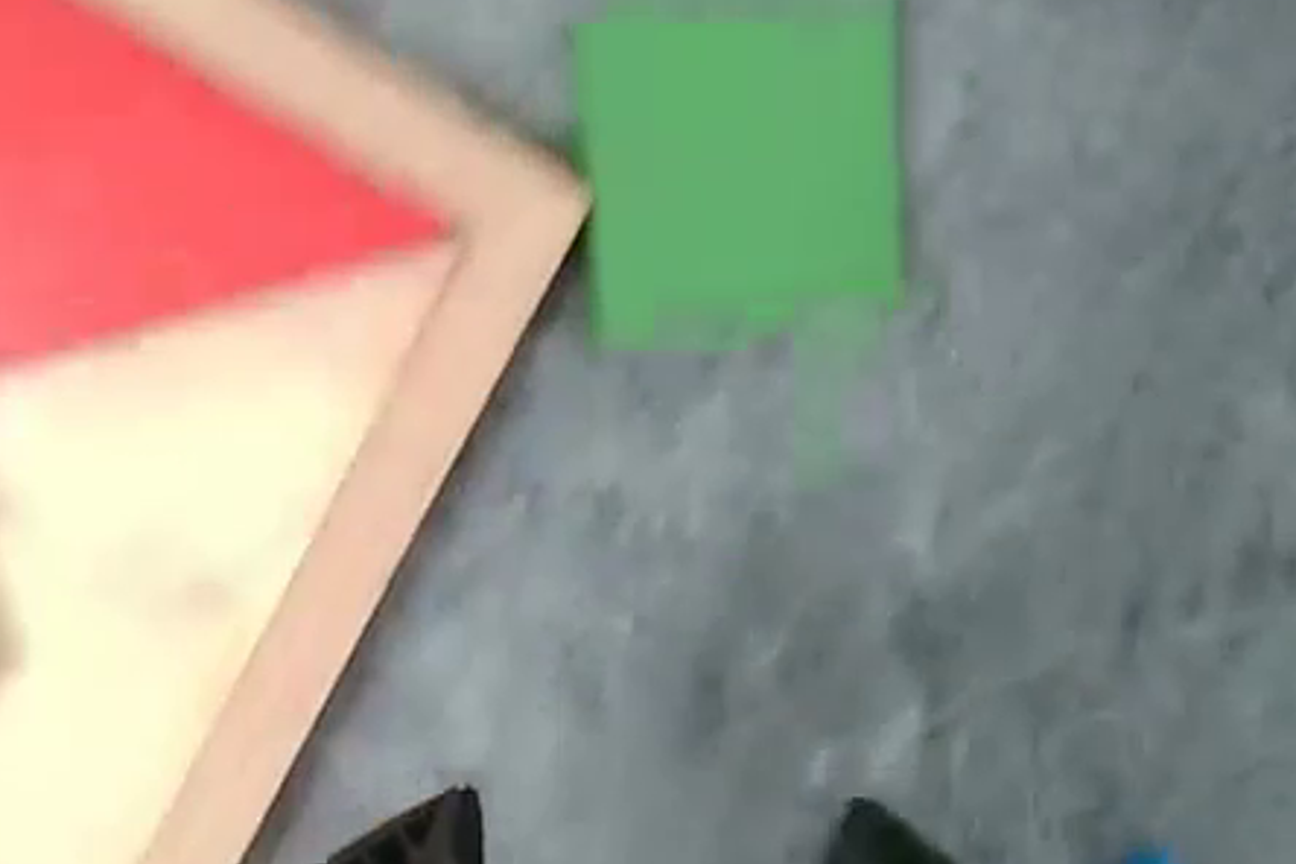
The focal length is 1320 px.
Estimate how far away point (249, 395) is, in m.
0.15
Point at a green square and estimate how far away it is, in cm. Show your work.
Location: (745, 162)
Edge pixels: (578, 160), (902, 154)
Size in the image = √((902 - 578)² + (160 - 154)²) = 324 px
Actual size ≈ 3.8 cm
Depth = focal length · actual size / size in the image = 1320 · 3.8 / 324 = 15.5 cm
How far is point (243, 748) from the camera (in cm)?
15.9
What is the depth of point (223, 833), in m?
0.16
